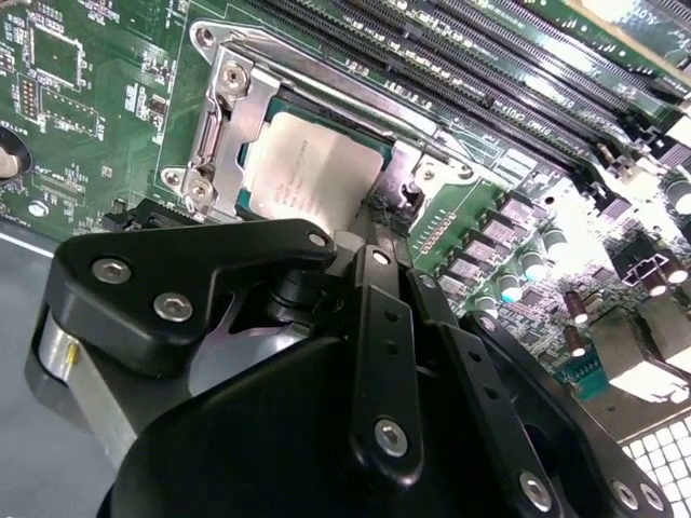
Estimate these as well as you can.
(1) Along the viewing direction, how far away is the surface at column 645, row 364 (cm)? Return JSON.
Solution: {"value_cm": 15.6}
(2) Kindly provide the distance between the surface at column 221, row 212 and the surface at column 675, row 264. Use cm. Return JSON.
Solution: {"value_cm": 16.7}
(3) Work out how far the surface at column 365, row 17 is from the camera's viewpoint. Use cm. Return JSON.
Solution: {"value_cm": 11.8}
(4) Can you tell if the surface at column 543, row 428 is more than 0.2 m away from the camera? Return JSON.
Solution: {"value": false}
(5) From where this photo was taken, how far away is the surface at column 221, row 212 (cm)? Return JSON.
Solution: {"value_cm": 16.7}
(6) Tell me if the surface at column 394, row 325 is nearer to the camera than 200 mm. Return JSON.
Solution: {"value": true}
